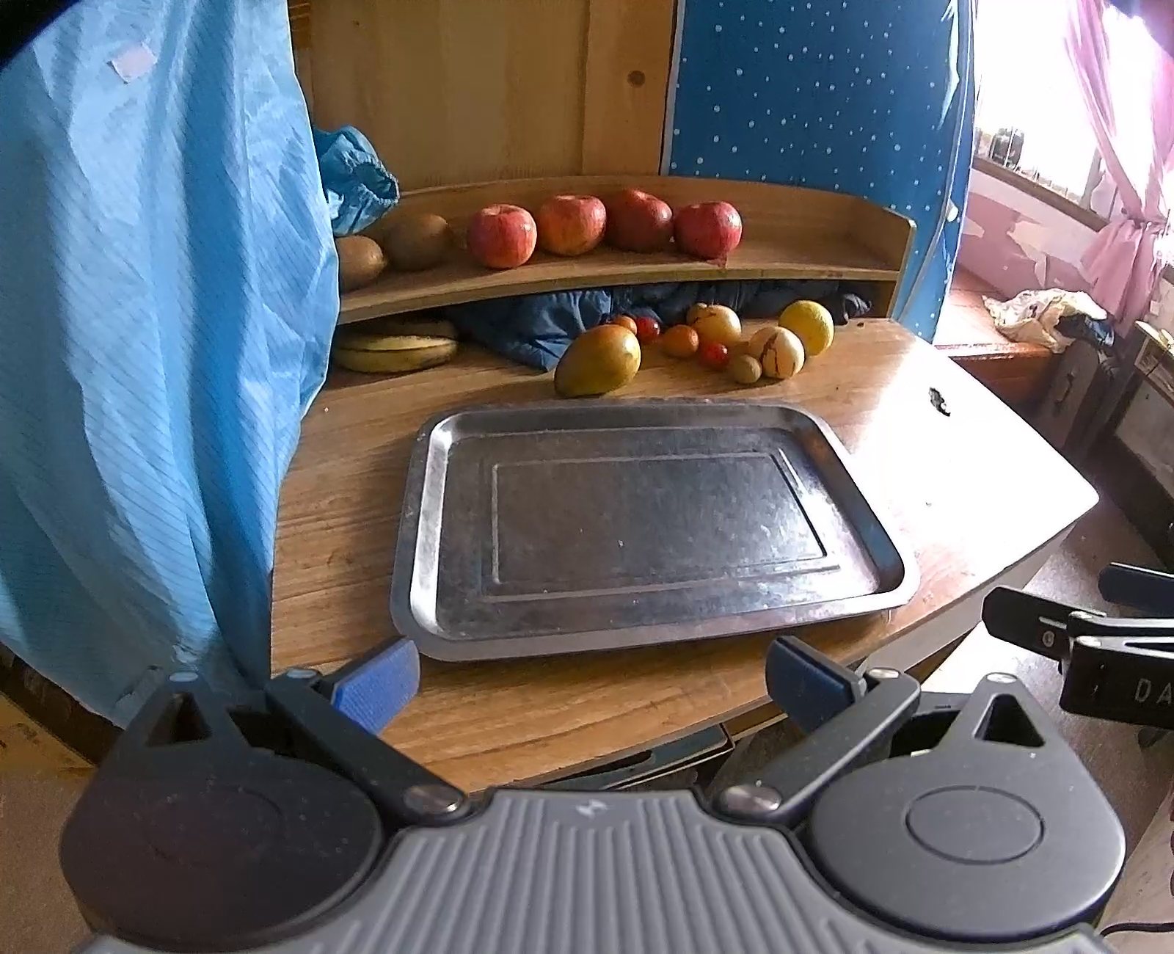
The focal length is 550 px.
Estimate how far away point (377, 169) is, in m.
0.368
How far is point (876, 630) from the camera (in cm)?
27.6
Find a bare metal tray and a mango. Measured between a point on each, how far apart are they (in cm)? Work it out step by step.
Bare metal tray: at (872, 547), depth ≈ 31.3 cm
Mango: at (596, 360), depth ≈ 39.6 cm
Difference across the image ≈ 22.1 cm
Depth difference = 39.6 - 31.3 = 8.3 cm
Distance = √(difference across the image² + depth difference²) = √(22.1² + 8.3²) = 23.6 cm
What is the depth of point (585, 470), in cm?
35.6
